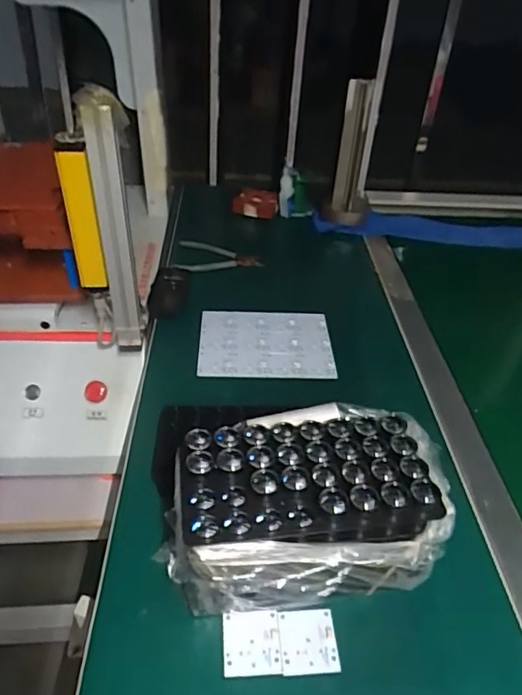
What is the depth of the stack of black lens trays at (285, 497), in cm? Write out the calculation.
Edges: (153, 557), (453, 506)
Physical size ~ 25.7 cm
Size in pixels = sqrt((453 - 153)**2 + (557 - 506)**2) = 304 px
Focal length ~ 540 px
Depth = focal length * physical size / size in pixels = 540 * 25.7 / 304 = 45.7 cm
